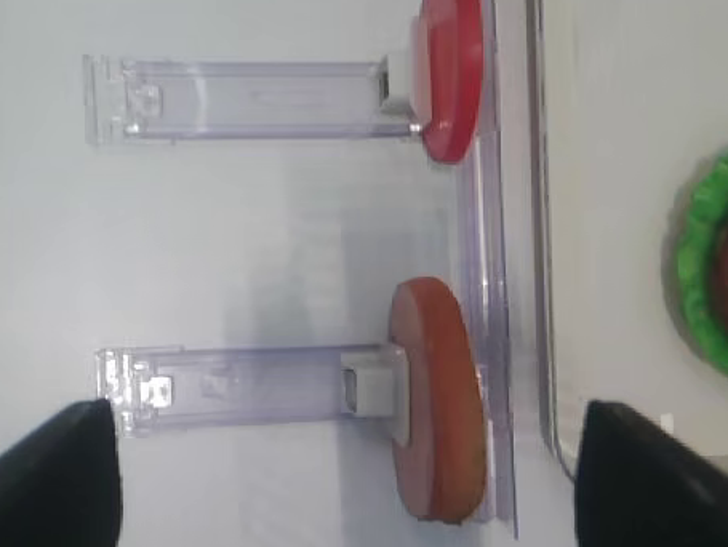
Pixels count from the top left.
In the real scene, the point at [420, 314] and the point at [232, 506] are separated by 0.136 m, point to point.
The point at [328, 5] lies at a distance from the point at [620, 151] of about 0.155 m.
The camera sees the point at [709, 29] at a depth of 0.387 m.
